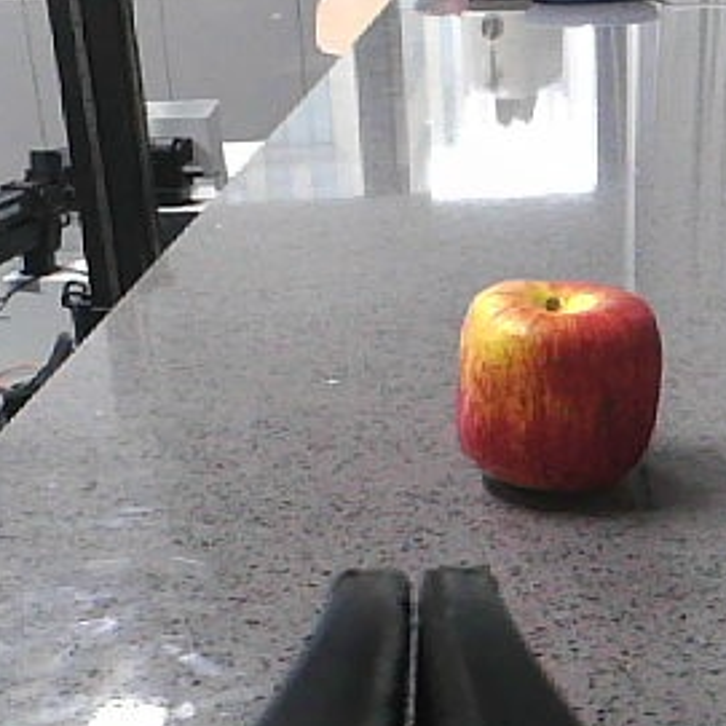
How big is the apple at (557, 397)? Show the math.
Physical size ≈ 7.0 cm
Endpoints: (551, 491), (566, 283)
Size in pixels = √((566 − 551)² + (491 − 283)²) = 209 px
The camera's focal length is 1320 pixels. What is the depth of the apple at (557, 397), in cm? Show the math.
Depth = focal length × physical size ÷ size in pixels = 1320 × 7.0 ÷ 209 = 44.2 cm
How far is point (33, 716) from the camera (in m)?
0.332
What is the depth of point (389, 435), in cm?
49.5
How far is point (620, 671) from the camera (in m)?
0.336
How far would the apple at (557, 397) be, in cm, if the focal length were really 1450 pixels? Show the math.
Depth = focal length × physical size ÷ size in pixels = 1450 × 7.0 ÷ 209 = 48.6 cm
